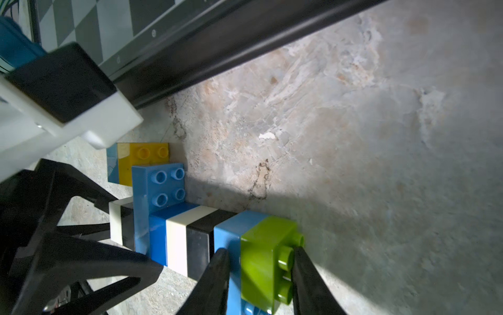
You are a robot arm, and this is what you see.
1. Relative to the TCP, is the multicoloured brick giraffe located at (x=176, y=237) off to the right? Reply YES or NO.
NO
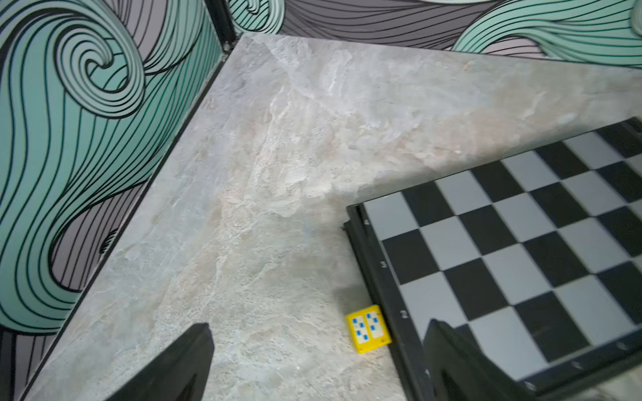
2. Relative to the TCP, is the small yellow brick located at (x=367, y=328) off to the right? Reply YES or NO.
YES
